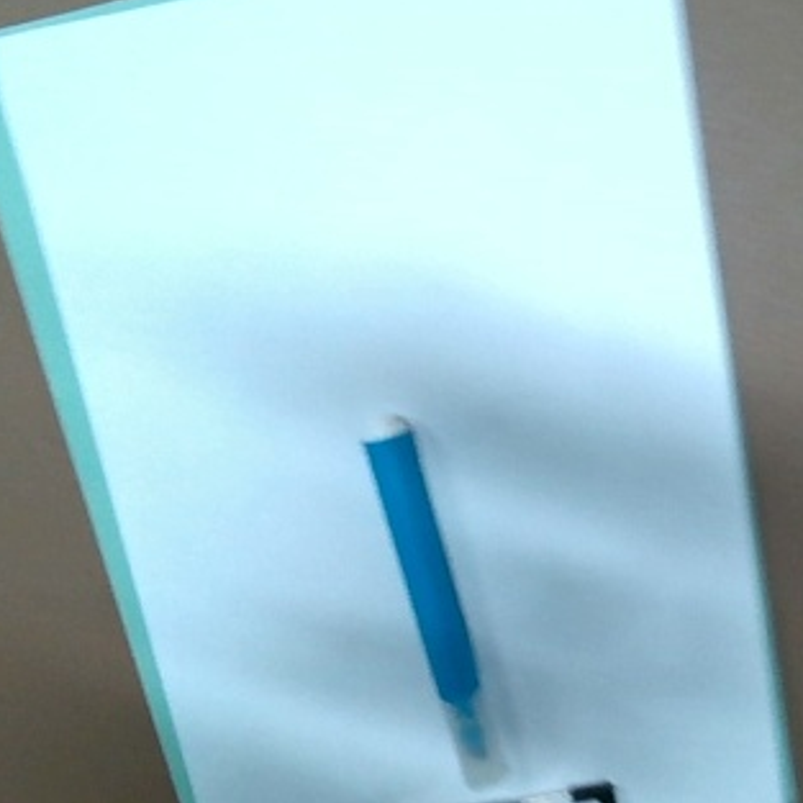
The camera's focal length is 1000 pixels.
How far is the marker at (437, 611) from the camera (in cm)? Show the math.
Real size ≈ 13.3 cm
Endpoints: (383, 421), (486, 781)
Size in the image = √((486 − 383)² + (781 − 421)²) = 374 px
Distance = focal length × real size ÷ size in the image = 1000 × 13.3 ÷ 374 = 35.6 cm
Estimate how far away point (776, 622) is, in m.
0.34
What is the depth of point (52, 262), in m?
0.32
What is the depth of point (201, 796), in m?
0.36
